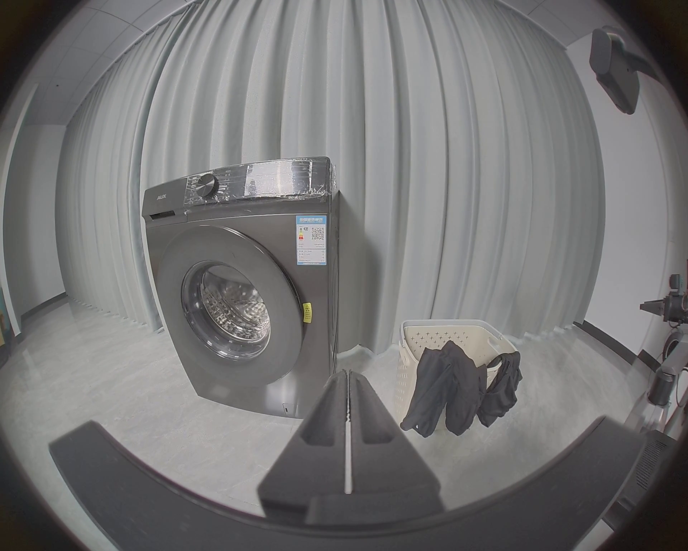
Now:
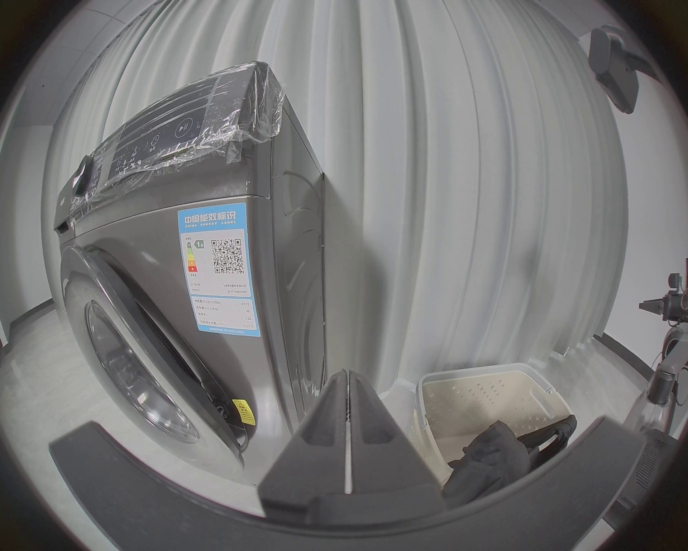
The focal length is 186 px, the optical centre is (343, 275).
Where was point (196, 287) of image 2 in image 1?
[301, 245]
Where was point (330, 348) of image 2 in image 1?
[341, 312]
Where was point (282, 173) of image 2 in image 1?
[332, 203]
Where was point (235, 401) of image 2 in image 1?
[304, 306]
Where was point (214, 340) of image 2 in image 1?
[304, 269]
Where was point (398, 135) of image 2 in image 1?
[388, 164]
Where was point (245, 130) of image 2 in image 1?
[327, 191]
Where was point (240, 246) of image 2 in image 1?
[323, 230]
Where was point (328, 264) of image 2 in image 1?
[341, 251]
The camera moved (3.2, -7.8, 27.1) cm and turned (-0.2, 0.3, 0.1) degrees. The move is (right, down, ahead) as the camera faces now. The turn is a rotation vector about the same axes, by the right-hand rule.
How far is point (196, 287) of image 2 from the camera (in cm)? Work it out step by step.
In image 1: (301, 245)
Lens distortion: too large to triangulate
Estimated depth ≈ 13.6 cm
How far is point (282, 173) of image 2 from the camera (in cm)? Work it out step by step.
In image 1: (332, 203)
Lens distortion: too large to triangulate
Estimated depth ≈ 16.2 cm
